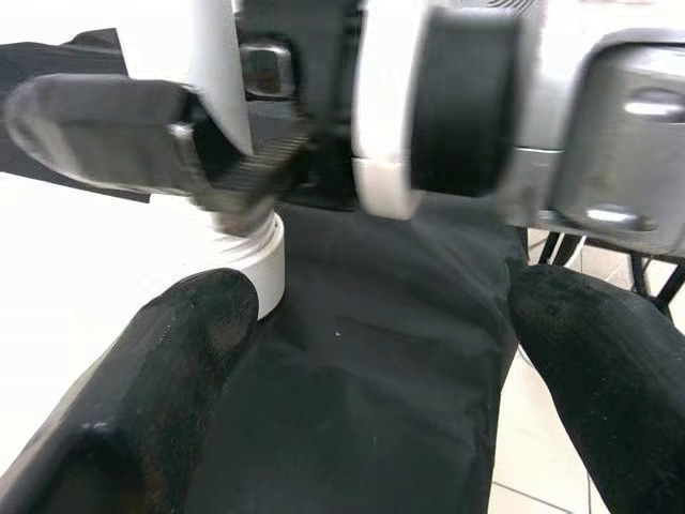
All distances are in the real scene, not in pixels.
point-to-point distance the spot at (412, 189)–the spot at (219, 281)	4.9 centimetres
camera proximity the spot at (412, 189) vs the spot at (578, 106)	The spot at (578, 106)
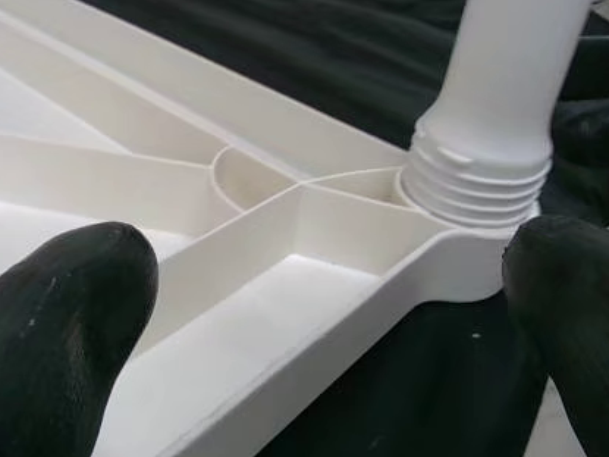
point-to-point distance the spot at (308, 263)–the spot at (56, 290)	15.7 centimetres
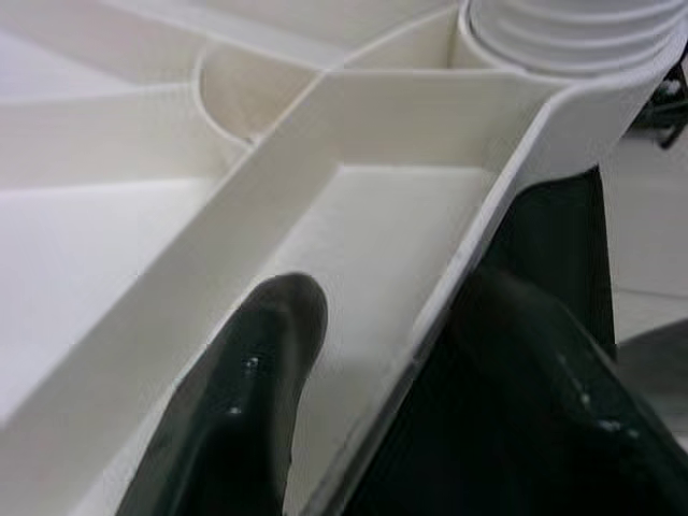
point-to-point distance the spot at (362, 258)–the spot at (206, 364)	6.7 centimetres
